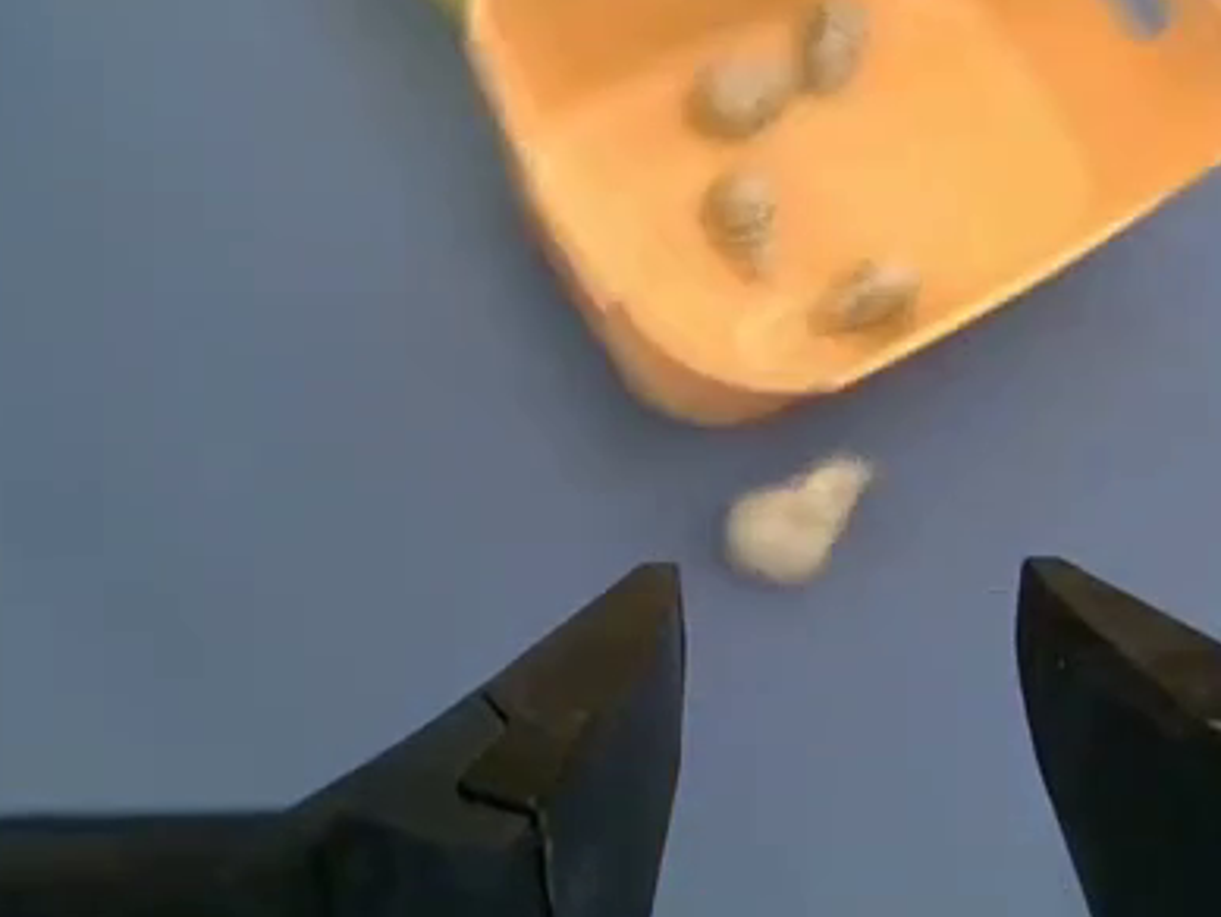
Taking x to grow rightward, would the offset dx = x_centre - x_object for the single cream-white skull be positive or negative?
Negative
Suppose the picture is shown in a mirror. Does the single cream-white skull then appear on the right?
No
